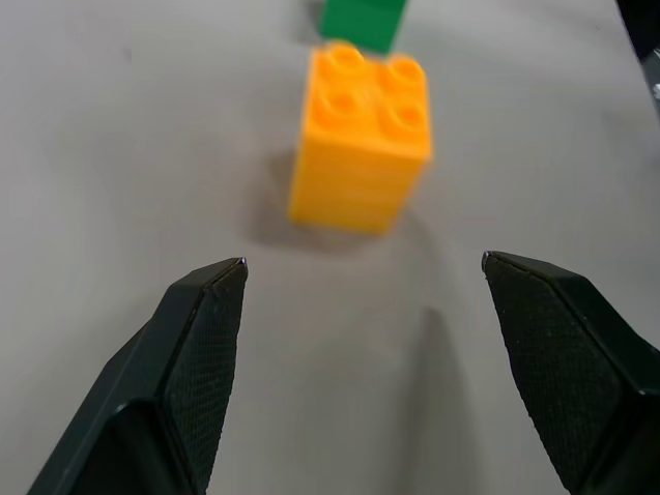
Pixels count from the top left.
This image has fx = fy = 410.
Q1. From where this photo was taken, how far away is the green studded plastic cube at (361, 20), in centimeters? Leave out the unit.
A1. 16.3

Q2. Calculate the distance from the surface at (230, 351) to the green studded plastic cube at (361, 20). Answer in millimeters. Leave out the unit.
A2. 143

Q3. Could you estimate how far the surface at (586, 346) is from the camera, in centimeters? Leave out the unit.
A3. 6.3

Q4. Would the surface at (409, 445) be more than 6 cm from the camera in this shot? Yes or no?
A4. yes

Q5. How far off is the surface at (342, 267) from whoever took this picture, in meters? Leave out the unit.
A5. 0.116

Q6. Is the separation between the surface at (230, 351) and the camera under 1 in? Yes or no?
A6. no

